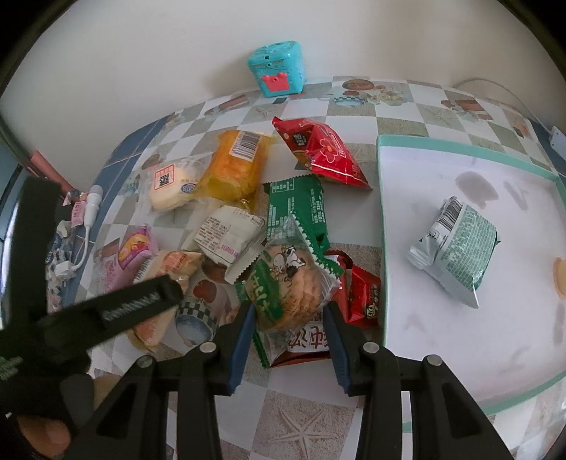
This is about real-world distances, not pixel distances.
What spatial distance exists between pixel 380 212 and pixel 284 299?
118 millimetres

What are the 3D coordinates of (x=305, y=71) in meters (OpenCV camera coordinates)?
(0.035, -0.329, 0.303)

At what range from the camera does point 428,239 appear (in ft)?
0.410

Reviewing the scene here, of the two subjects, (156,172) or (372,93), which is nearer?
(156,172)

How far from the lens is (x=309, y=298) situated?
107 millimetres

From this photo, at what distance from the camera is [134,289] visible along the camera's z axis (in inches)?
3.43

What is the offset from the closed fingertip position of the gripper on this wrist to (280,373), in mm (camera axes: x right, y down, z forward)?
(-6, 54, 11)

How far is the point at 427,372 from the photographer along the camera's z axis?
5.7 cm

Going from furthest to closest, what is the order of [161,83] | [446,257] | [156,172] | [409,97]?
[161,83]
[409,97]
[156,172]
[446,257]

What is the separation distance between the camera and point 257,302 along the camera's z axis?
0.114 metres

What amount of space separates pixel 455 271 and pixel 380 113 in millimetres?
227

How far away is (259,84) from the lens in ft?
0.939

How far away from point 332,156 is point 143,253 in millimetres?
195

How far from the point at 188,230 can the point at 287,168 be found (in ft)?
0.414

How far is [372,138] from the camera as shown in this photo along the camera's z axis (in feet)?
0.690

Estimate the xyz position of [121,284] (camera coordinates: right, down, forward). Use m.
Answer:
(-0.172, 0.037, 0.177)

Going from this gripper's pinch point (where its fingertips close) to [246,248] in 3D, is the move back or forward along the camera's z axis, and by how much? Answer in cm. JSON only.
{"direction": "forward", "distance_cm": 4.5}

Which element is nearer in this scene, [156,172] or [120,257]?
[120,257]

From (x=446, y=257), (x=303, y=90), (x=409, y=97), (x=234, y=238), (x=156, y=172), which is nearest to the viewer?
(x=446, y=257)

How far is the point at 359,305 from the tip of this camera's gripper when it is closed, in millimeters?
45

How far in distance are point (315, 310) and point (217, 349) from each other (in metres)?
0.056

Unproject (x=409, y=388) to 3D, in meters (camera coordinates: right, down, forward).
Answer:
(0.047, 0.053, 0.060)

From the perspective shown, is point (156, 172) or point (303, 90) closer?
point (156, 172)

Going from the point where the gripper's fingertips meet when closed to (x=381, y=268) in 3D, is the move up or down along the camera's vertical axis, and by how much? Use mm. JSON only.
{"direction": "up", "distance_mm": 22}

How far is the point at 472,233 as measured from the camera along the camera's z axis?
113 mm

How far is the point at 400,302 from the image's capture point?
0.449 feet

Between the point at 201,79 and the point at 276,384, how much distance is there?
54.0cm
